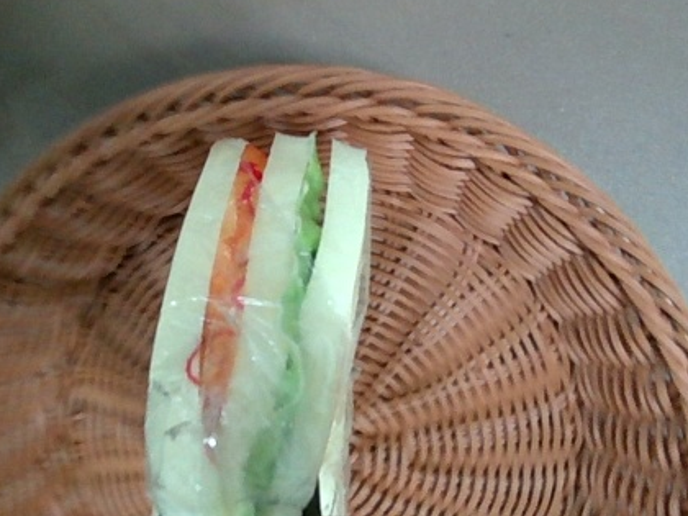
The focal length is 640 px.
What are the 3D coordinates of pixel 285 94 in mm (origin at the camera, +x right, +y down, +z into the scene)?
(-19, -53, 205)

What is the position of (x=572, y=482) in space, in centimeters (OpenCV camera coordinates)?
(9.0, 8.9, 25.6)

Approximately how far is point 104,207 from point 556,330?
0.590 feet

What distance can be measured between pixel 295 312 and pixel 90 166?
0.12 metres

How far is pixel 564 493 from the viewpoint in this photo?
257mm

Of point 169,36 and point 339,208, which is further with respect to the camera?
point 169,36

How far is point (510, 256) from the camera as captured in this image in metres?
0.24

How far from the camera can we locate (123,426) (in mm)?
272

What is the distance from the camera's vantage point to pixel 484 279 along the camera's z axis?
248 millimetres

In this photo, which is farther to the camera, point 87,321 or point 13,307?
point 87,321

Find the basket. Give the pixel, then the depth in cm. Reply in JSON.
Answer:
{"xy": [525, 377], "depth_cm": 25.1}

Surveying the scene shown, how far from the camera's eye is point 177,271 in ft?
0.44

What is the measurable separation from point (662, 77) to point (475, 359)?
0.425 feet

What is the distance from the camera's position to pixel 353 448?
26.0 cm

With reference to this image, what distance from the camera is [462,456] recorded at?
0.26 m

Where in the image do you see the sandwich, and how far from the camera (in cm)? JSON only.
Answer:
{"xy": [266, 341], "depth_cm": 12.6}

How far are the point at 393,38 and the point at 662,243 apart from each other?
133mm

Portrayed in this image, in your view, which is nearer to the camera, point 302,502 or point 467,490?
point 302,502

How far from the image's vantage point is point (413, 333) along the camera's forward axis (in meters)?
0.25
